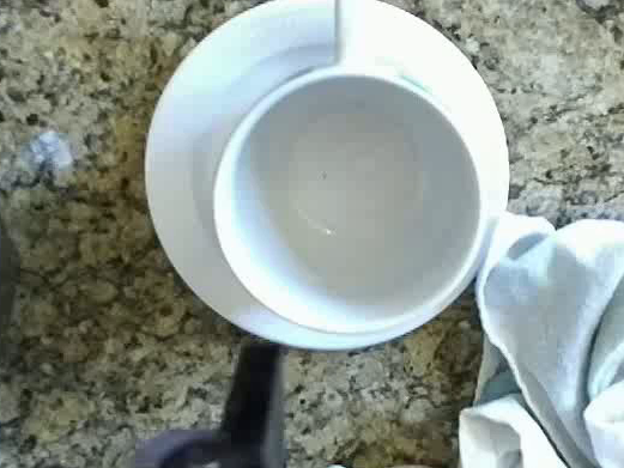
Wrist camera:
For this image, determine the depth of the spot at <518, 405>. 47.2 cm
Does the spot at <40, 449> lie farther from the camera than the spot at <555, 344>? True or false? True
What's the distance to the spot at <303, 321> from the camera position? 39.5 cm
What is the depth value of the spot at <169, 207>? 46.0 cm
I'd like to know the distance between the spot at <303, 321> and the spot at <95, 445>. 20.1 cm
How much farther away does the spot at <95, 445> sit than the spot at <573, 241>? 8.5 cm
